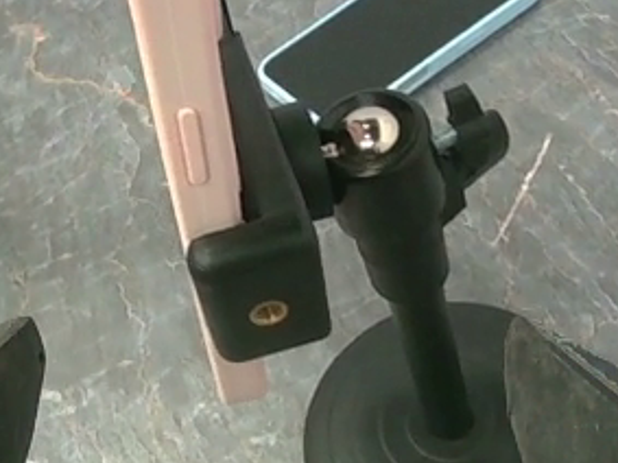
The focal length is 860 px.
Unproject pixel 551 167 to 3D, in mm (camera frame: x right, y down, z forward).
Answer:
(111, -29, 393)

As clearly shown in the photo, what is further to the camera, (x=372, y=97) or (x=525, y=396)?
(x=372, y=97)

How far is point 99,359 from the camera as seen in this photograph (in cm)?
38.4

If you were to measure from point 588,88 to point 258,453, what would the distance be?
9.22 inches

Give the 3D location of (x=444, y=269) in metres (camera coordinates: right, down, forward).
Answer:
(0.034, 0.010, 0.220)

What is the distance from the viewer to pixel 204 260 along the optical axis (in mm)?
159

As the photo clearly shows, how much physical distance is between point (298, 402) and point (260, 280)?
196 mm

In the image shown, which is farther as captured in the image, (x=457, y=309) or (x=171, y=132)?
(x=457, y=309)

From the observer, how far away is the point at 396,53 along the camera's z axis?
0.45 m

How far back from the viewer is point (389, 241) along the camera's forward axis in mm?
200

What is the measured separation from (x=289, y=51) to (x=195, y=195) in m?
0.33

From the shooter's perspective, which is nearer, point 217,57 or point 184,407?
point 217,57

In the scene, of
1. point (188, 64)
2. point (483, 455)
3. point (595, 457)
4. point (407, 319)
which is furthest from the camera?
point (483, 455)

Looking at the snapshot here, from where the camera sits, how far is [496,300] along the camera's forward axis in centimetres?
35.8

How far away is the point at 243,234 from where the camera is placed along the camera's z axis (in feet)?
0.52

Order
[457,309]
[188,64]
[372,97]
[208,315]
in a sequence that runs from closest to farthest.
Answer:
1. [188,64]
2. [208,315]
3. [372,97]
4. [457,309]

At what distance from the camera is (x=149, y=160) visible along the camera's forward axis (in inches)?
17.96

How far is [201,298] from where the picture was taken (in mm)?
165

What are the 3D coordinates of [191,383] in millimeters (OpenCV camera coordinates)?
(-51, 65, 366)

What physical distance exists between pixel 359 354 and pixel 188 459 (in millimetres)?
81

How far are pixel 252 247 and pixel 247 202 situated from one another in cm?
1.0

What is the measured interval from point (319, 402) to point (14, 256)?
0.633 feet

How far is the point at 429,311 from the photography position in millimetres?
233
